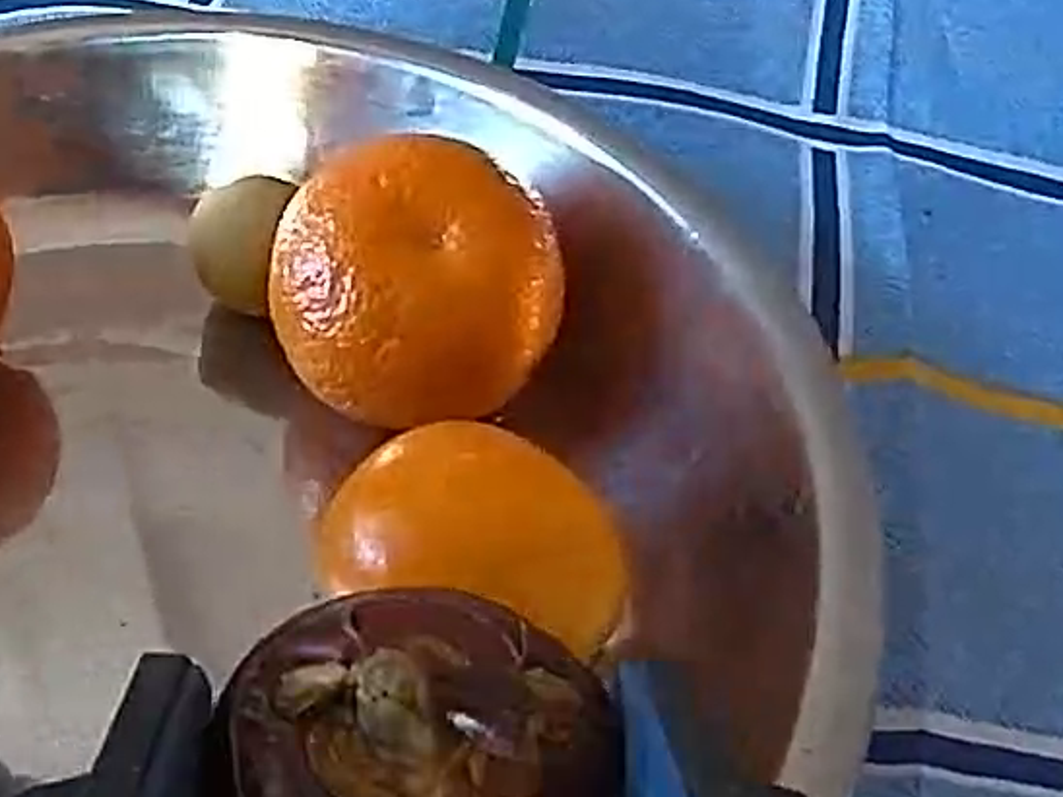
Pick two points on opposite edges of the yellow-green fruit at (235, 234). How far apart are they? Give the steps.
Physical size ≈ 2.4 cm
Edges: (219, 303), (249, 176)
Apparent size = √((249 − 219)² + (303 − 176)²) = 130 px
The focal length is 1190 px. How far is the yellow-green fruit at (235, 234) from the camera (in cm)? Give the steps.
Depth = focal length × physical size / apparent size = 1190 × 2.4 / 130 = 22.0 cm
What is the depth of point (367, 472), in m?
0.155
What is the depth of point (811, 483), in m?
0.144
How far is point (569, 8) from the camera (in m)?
0.282
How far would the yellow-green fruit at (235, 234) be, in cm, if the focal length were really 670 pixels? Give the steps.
Depth = focal length × physical size / apparent size = 670 × 2.4 / 130 = 12.4 cm
